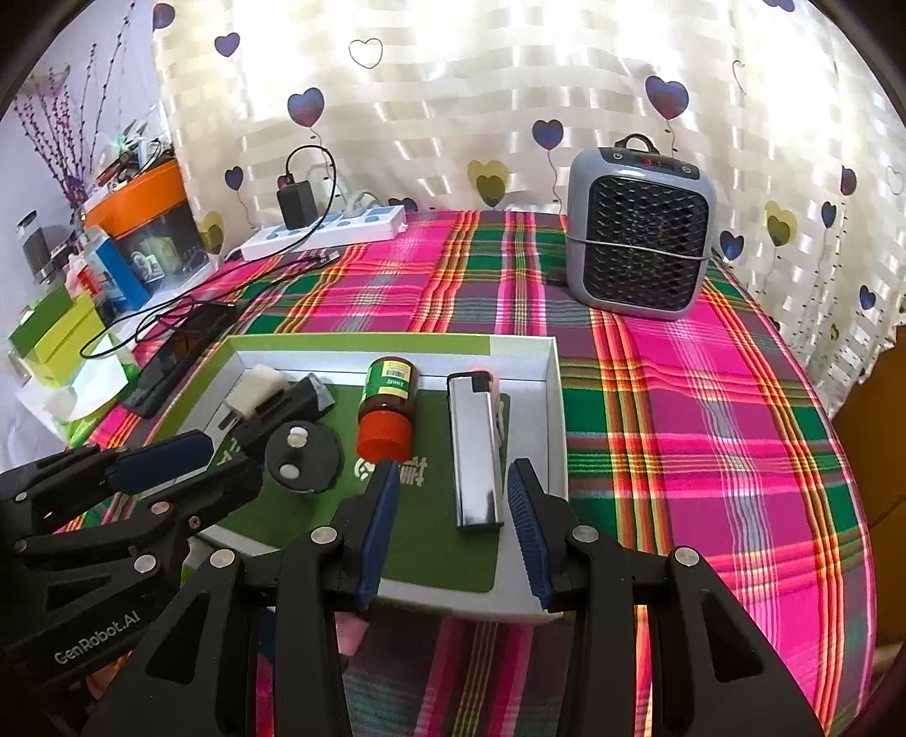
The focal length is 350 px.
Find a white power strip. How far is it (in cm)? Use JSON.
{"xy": [379, 223], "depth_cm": 40.0}
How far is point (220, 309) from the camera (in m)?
0.316
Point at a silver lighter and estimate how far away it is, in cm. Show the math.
Position in the image: (473, 418)
Opposite edges: (452, 451), (498, 448)
Size in the image = sqrt((498 - 452)**2 + (451 - 448)**2) = 46 px
True size ~ 2.1 cm
Distance from the camera = focal length * true size / size in the image = 350 * 2.1 / 46 = 16.0 cm
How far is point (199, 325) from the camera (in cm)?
30.6
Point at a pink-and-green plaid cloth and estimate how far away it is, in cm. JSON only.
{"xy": [700, 436], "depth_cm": 16.9}
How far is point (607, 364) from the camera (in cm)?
22.2
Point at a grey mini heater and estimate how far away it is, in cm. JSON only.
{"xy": [640, 213], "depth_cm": 19.6}
